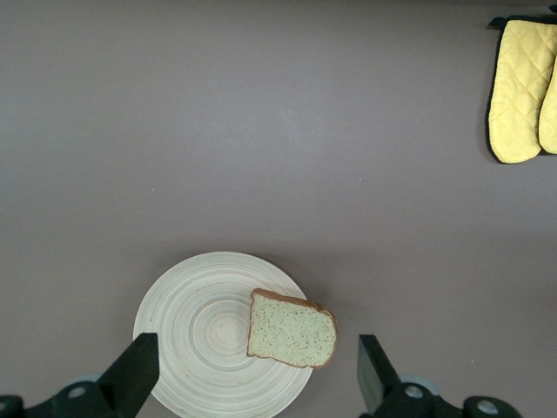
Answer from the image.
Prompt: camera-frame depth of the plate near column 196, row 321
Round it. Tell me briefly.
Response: Close to 57 cm.

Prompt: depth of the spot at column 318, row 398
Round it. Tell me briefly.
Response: Close to 60 cm.

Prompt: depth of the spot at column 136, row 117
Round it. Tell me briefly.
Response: Close to 54 cm.

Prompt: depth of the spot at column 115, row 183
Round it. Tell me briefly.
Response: Close to 55 cm.

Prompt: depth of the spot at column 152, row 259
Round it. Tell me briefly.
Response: Close to 57 cm.

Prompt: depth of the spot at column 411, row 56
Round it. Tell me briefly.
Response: Close to 54 cm.

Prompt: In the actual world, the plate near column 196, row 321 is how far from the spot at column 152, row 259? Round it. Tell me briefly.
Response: Approximately 13 cm.

